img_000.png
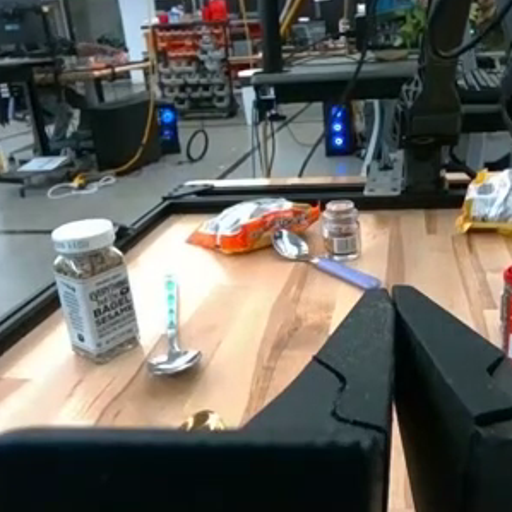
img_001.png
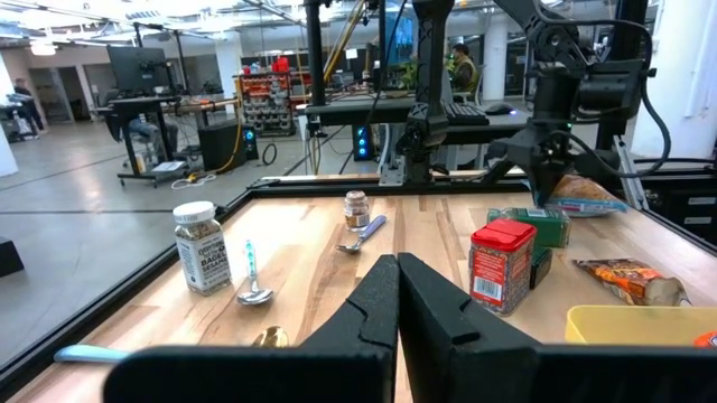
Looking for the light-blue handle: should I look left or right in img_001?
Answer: Left.
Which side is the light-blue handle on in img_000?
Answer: Right.
